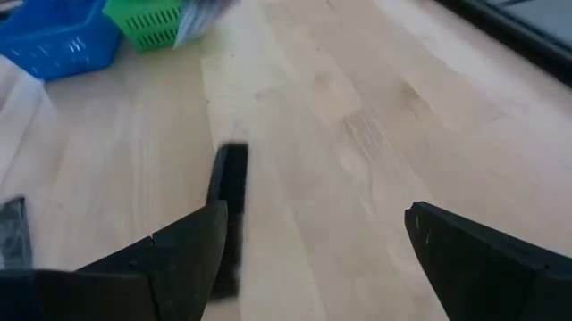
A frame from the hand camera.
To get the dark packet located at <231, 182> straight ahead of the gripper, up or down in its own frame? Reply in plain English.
Shift down.
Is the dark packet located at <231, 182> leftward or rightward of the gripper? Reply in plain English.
It's left for the dark packet located at <231, 182>.
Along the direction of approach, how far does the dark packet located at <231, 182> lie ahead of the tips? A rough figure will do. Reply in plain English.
The dark packet located at <231, 182>: 11 cm.
